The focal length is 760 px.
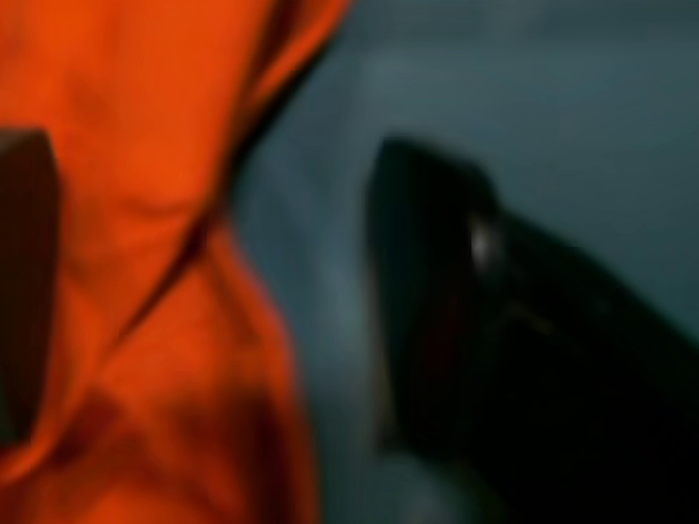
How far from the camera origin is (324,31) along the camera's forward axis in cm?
13.6

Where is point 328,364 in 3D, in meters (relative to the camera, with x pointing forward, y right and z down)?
(0.136, -0.004, 0.018)

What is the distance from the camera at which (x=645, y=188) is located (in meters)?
0.106

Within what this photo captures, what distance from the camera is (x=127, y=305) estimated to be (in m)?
0.151

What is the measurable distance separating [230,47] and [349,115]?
1.01 inches

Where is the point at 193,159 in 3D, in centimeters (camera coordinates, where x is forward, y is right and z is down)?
(14.1, -3.0, -2.0)

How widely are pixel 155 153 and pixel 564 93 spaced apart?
2.97 inches

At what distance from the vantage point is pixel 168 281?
0.494 feet

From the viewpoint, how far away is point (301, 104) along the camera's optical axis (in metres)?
0.139

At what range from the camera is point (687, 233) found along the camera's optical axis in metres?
0.104

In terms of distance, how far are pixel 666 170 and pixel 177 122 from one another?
3.27 inches

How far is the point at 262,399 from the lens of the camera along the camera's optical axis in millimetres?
142

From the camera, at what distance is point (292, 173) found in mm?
140

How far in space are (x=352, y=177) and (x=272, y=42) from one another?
1.20 inches

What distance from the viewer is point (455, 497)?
4.83 inches

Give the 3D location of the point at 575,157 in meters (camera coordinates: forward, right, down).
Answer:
(0.111, 0.030, -0.015)
